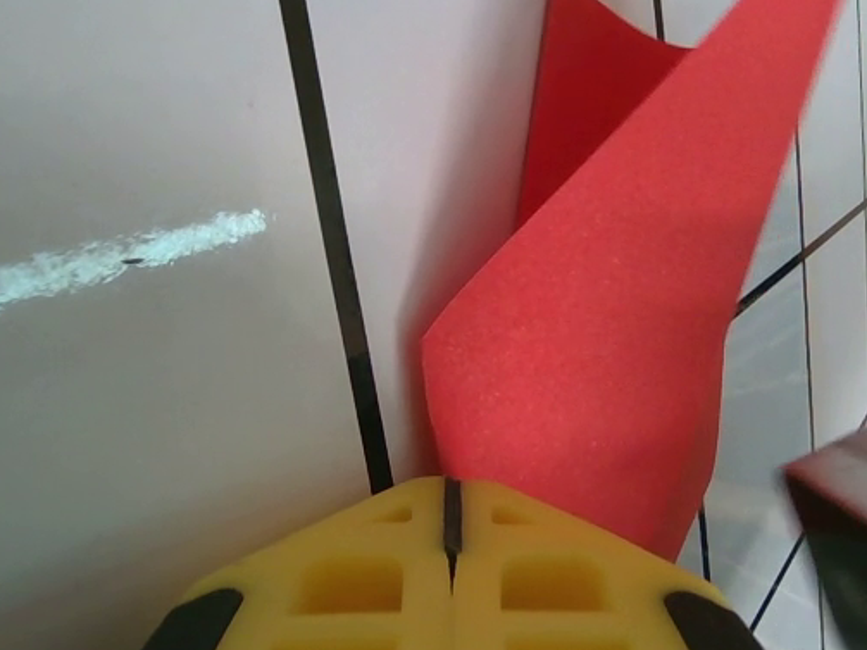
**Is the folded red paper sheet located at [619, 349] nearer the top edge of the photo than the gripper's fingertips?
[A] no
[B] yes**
B

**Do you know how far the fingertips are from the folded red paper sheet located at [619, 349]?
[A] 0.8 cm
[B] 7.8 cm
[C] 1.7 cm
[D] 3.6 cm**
D

